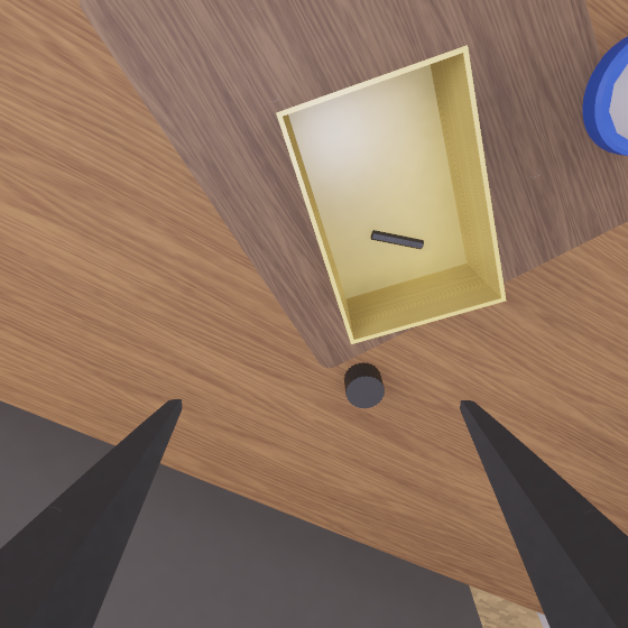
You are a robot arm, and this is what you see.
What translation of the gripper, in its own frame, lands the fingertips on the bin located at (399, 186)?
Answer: Right 67 millimetres, up 46 millimetres, forward 259 millimetres
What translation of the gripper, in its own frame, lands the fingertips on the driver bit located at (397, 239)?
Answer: Right 67 millimetres, up 3 millimetres, forward 254 millimetres
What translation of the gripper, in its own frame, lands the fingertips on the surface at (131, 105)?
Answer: Left 150 millimetres, up 108 millimetres, forward 255 millimetres
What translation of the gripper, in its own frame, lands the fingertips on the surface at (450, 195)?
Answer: Right 110 millimetres, up 39 millimetres, forward 260 millimetres
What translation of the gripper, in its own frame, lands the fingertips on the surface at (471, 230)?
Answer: Right 121 millimetres, up 16 millimetres, forward 228 millimetres
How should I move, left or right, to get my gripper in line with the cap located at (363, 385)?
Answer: Right
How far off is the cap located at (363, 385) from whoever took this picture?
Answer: 437 millimetres
